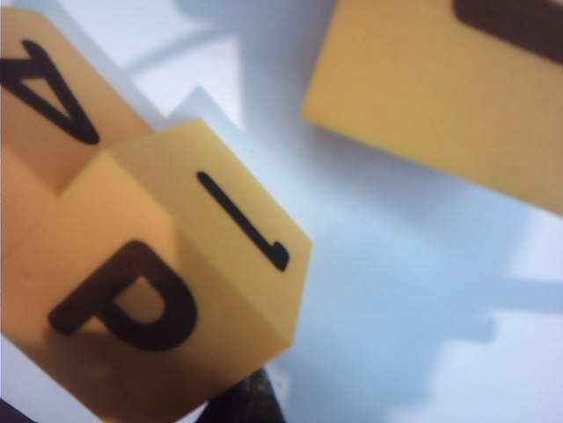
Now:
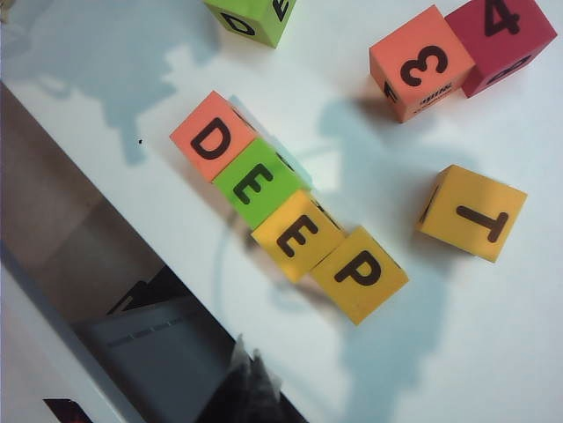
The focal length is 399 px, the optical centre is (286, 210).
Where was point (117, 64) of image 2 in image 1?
out of view
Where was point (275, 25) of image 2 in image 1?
out of view
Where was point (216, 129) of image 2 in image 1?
out of view
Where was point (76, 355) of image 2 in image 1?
out of view
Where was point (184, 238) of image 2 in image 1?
out of view
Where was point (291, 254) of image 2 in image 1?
out of view
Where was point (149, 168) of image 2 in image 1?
out of view
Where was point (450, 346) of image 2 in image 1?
[410, 371]
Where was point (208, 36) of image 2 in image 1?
out of view
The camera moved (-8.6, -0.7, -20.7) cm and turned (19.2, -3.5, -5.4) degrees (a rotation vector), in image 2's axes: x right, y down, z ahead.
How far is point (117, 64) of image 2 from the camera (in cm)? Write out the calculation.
Same point in image 1: out of view, so can't triangulate
Depth ≈ 38.0 cm
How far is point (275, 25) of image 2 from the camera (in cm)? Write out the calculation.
Same point in image 1: out of view, so can't triangulate
Depth ≈ 32.7 cm
